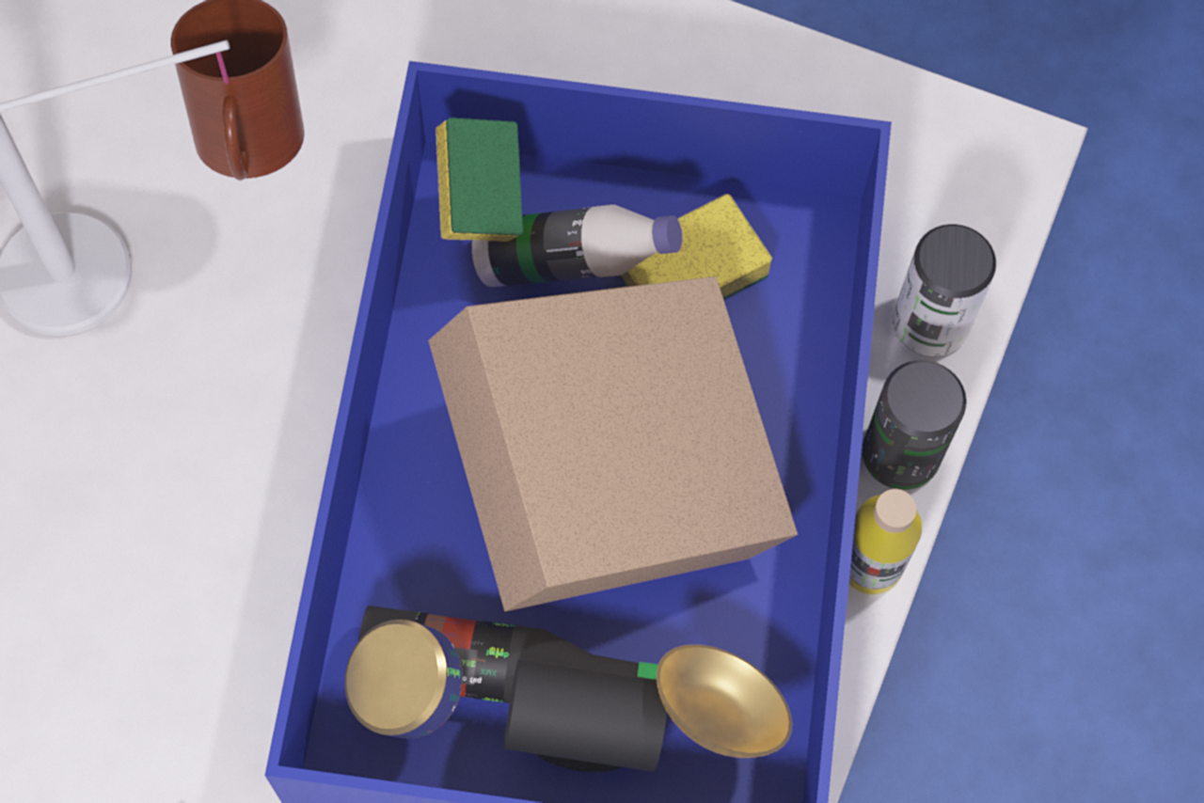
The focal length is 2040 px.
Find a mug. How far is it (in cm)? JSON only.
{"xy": [243, 107], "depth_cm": 153.0}
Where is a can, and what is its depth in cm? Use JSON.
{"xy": [913, 424], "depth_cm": 156.3}
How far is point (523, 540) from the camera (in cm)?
148.6
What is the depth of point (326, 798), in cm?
150.0
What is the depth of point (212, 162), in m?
1.59
